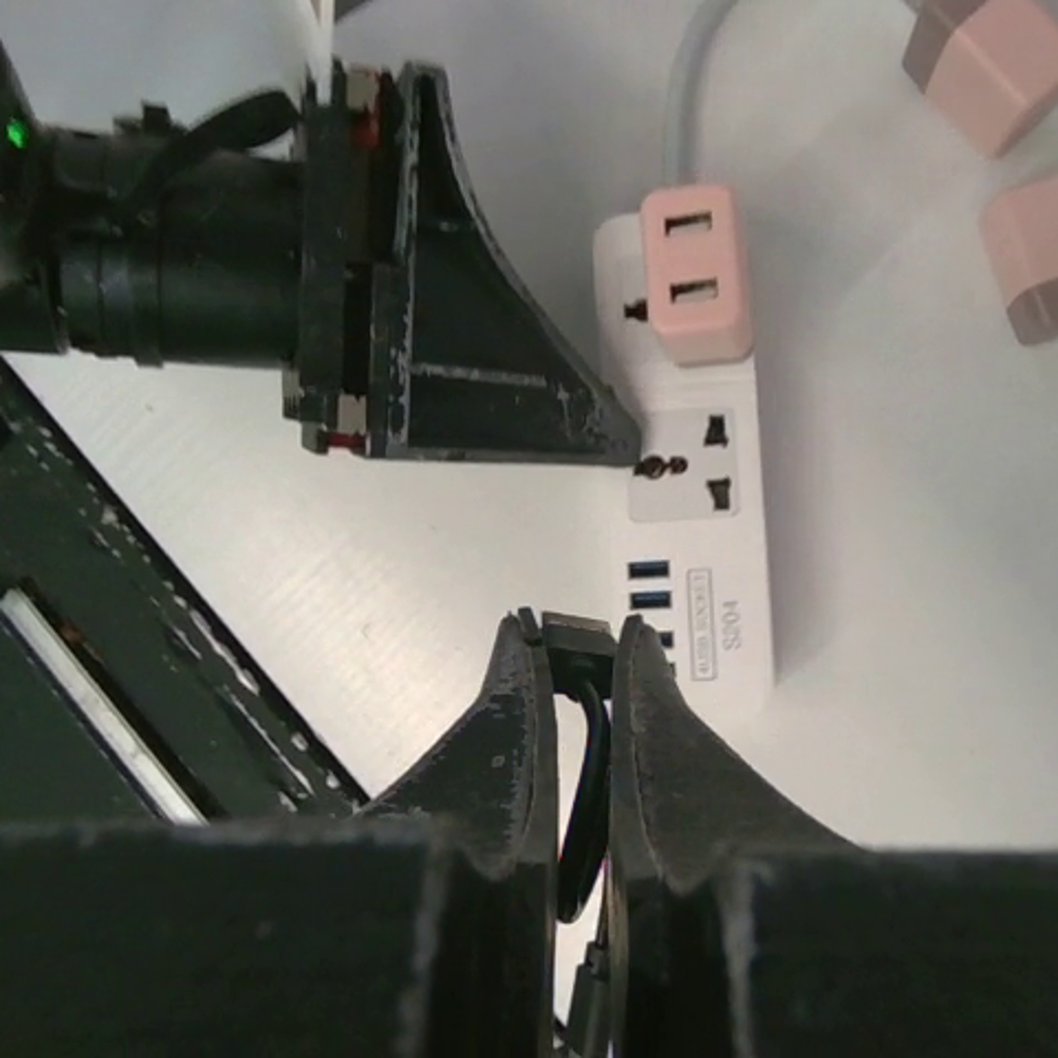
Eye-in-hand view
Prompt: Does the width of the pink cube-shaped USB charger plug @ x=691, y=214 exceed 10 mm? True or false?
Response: True

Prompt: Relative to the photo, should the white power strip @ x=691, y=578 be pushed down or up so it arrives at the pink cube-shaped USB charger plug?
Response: Up

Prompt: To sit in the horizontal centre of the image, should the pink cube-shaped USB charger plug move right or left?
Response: Left

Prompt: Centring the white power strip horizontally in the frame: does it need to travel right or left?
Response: Left

